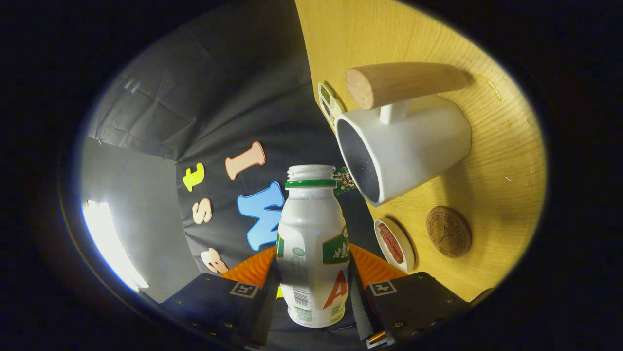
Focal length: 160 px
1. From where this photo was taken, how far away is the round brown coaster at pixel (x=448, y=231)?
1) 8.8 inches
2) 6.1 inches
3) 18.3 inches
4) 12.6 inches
2
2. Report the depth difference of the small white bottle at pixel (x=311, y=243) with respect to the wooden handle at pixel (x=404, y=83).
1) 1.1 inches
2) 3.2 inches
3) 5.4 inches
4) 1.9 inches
4
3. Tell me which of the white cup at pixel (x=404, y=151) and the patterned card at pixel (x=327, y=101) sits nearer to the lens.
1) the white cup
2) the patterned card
1
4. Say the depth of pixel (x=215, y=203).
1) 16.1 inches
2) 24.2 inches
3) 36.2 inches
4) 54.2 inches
3
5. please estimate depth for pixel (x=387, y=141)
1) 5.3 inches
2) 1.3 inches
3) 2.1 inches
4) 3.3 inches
4
